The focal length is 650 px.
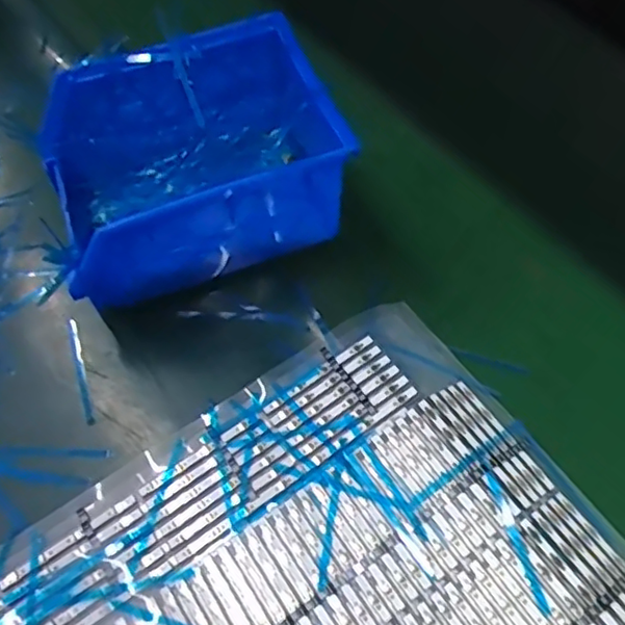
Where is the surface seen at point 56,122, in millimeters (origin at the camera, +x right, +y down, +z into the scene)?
(-134, -100, 339)

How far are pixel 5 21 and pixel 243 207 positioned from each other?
0.428 m

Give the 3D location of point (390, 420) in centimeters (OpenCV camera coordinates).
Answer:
(3.4, 4.8, 28.7)

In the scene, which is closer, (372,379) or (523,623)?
(523,623)

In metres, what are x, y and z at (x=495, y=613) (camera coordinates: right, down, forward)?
(0.069, 0.113, 0.247)

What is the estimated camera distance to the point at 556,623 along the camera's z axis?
241 millimetres

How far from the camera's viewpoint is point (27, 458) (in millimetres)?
295

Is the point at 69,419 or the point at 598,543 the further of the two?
the point at 69,419

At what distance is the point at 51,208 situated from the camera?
386 millimetres

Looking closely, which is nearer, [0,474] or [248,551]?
[248,551]

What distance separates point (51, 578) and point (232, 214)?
171 mm

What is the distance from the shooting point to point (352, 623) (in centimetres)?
25.0

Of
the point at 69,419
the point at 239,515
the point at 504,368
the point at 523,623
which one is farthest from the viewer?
the point at 504,368

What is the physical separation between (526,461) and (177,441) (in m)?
0.153

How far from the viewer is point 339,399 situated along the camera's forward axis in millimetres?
295

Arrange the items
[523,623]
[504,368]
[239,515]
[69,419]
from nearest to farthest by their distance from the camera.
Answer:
[523,623], [239,515], [69,419], [504,368]

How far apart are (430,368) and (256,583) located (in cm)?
12.2

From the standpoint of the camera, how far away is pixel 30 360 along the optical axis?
32.0cm

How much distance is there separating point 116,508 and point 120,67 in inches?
8.30

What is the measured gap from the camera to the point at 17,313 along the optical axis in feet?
1.098

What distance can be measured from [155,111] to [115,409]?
0.159m

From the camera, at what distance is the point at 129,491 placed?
281mm

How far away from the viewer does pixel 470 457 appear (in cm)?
27.5
